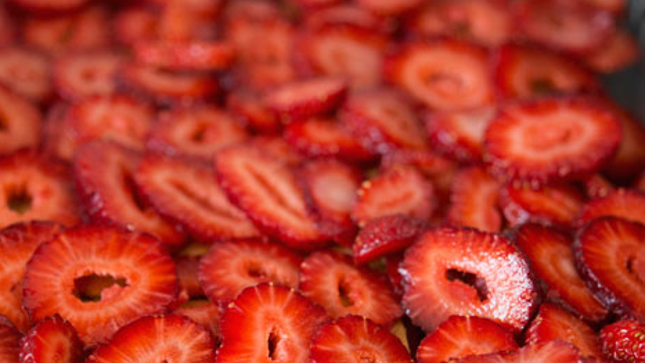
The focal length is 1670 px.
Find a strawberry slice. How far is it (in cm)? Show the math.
Position in the image: (98, 280)
Endpoints: (22, 286), (175, 275)
Size in pixels = √((175 - 22)² + (286 - 275)²) = 153 px
Real size ≈ 3.4 cm
Distance from the camera = focal length × real size / size in pixels = 1670 × 3.4 / 153 = 37.1 cm
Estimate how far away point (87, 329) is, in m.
0.364
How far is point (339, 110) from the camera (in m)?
0.421
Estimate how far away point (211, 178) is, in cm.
40.0
